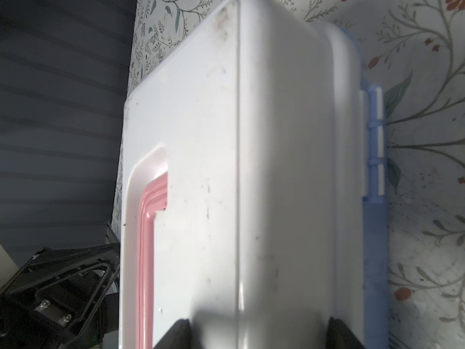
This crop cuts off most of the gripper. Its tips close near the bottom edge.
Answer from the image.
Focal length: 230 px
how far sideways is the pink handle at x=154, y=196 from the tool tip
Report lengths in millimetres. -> Left 56mm.
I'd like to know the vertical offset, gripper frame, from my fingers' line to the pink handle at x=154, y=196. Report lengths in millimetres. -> Up 31mm.
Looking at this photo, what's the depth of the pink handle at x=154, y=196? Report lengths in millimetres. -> 128mm.
